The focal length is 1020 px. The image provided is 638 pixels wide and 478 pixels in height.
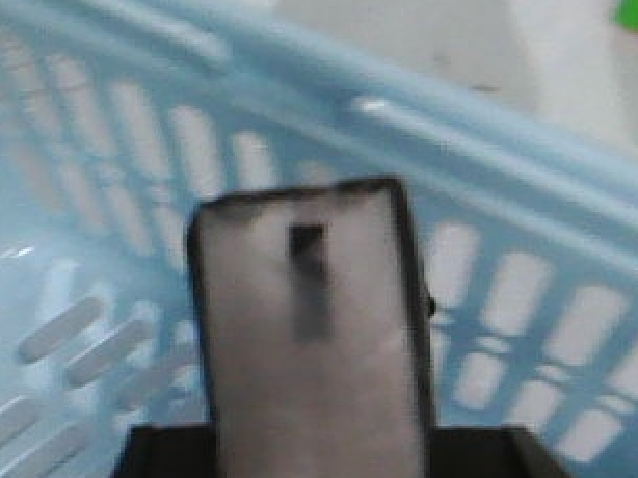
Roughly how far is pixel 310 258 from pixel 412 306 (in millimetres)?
10

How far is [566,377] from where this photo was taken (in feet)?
0.985

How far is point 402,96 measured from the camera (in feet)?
0.766

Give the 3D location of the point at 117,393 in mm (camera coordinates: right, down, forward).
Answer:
(-77, 59, 389)

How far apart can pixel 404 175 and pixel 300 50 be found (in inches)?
1.53

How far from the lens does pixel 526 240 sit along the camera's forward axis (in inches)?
9.57

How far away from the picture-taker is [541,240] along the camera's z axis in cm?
24.0

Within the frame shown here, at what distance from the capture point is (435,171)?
9.53 inches

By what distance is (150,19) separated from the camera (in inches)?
9.75

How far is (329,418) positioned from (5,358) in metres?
0.326

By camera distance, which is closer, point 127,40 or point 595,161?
point 595,161

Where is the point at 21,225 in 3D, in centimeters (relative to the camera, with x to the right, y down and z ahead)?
(-11.7, -0.5, 40.3)

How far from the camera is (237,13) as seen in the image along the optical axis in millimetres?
243

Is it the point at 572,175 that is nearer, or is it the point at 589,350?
the point at 572,175

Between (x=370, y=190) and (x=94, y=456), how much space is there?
1.022ft

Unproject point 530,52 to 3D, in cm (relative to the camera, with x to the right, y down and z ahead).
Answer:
(9.3, -8.1, 44.9)

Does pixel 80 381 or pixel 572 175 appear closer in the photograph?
pixel 572 175

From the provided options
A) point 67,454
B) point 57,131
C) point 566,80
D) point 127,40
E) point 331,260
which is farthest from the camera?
point 566,80

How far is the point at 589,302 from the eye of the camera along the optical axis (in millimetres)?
254

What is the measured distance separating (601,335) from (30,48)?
0.169 meters

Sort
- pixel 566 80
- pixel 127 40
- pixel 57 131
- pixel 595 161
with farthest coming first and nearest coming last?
pixel 566 80, pixel 57 131, pixel 127 40, pixel 595 161

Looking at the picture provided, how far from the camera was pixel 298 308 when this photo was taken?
0.308 feet

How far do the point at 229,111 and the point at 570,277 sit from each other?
0.309 feet
